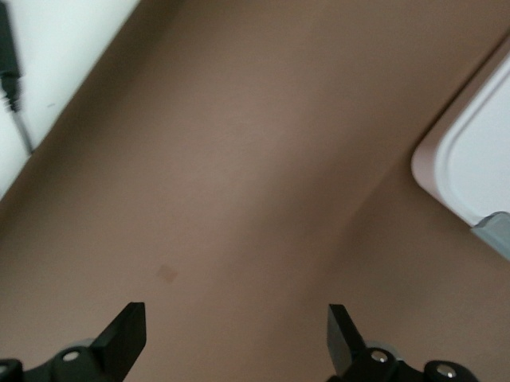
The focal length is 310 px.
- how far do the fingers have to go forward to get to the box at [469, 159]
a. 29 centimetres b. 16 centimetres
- b.
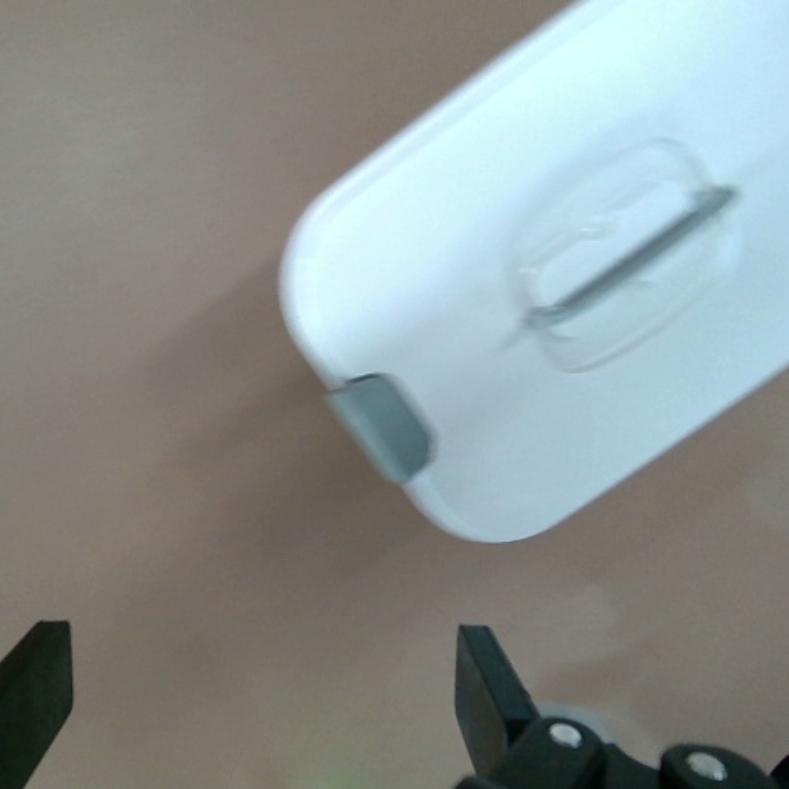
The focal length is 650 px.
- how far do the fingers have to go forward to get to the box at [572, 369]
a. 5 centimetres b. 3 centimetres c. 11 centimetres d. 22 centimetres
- d.
